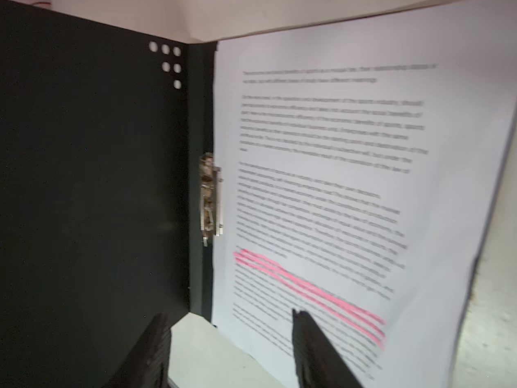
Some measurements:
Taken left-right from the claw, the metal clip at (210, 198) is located 1.8 centimeters left.
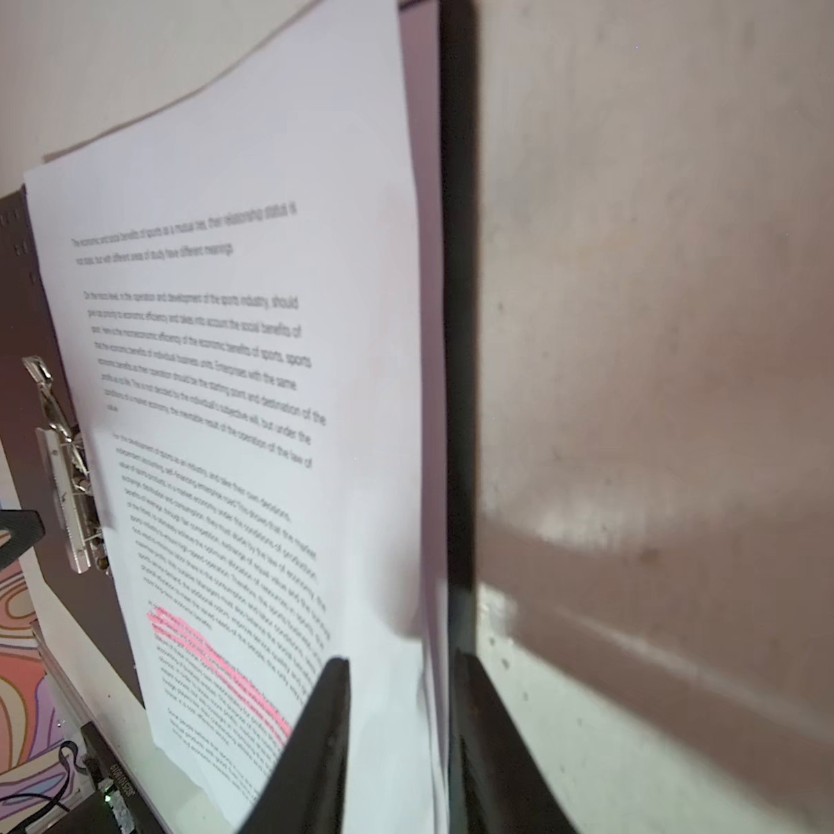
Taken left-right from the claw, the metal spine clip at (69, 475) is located 16.9 centimeters left.
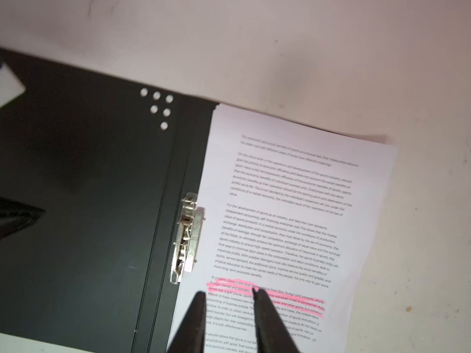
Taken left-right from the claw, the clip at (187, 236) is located 4.8 centimeters left.
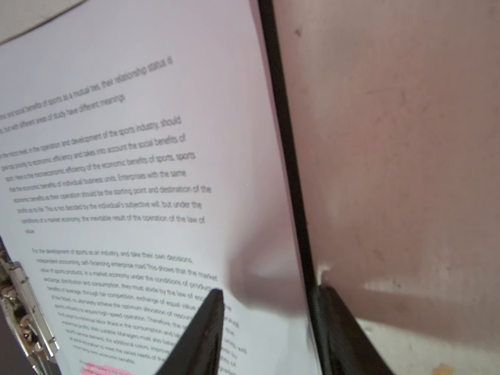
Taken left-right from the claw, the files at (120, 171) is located 6.4 centimeters left.
